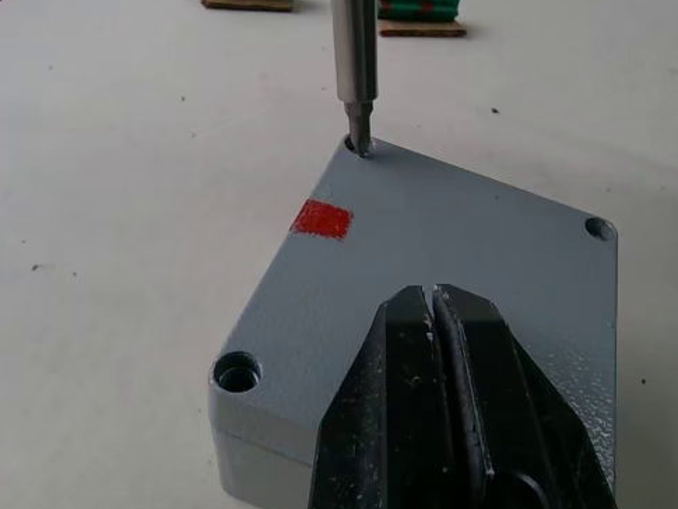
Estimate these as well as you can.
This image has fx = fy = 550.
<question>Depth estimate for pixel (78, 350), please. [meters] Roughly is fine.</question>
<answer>0.15 m</answer>
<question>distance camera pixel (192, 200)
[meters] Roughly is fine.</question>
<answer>0.19 m</answer>
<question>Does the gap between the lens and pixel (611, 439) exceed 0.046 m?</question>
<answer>yes</answer>
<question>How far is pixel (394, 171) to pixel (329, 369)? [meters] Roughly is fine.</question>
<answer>0.05 m</answer>
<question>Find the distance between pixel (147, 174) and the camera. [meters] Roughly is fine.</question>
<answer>0.19 m</answer>
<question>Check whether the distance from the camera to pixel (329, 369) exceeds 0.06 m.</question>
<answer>yes</answer>
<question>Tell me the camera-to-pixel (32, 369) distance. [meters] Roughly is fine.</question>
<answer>0.15 m</answer>
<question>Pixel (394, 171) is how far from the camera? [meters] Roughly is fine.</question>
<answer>0.13 m</answer>
